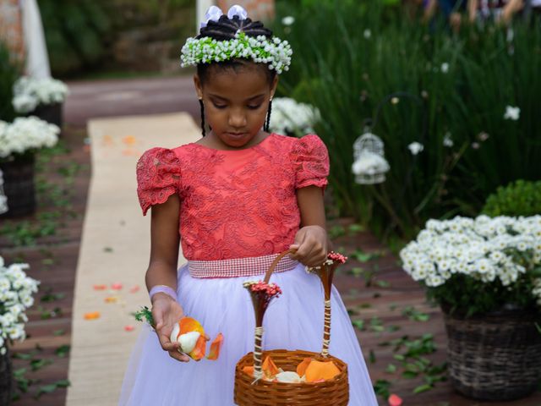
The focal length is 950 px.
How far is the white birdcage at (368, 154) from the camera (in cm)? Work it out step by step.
Endpoints: (370, 131), (370, 184)
Physical size ≈ 31.8 cm
Size in pixels = 184 − 131 = 53 px
Distance from the camera = focal length × physical size / size in pixels = 950 × 31.8 / 53 = 570.0 cm
